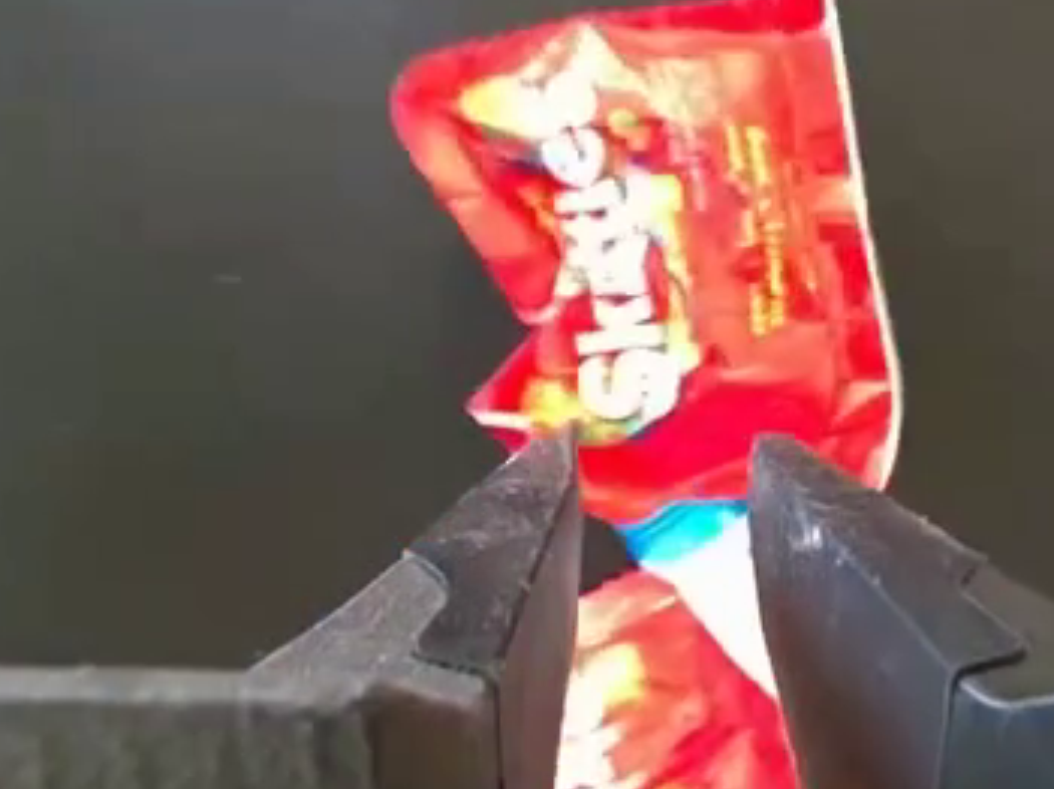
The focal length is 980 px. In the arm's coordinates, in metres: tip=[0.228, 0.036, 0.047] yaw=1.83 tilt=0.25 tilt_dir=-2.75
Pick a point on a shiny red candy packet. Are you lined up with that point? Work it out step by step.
Shiny red candy packet: at (627, 137)
Spot straight below the gripper: (660, 412)
Gap right in the image ≈ -0.005 m
Gap up in the image ≈ 0.042 m
Image right, in the arm's axes = (cos(yaw), sin(yaw)) = (cos(1.83), sin(1.83)) = (-0.256, 0.967)
Image up, in the arm's axes = (-sin(yaw), cos(yaw)) = (-0.967, -0.256)
Move = gap right × image right + gap up × image up = -0.005 × (-0.256, 0.967) + 0.042 × (-0.967, -0.256) = (-0.039, -0.016) m
Goal = tip + move = (0.228, 0.036) + (-0.039, -0.016) = (0.189, 0.020) m
Distance to move = √((-0.039)² + (-0.016)²) = 0.042 m
Lined up (within 0.02 m)? 0.042 ≥ 0.02, so no
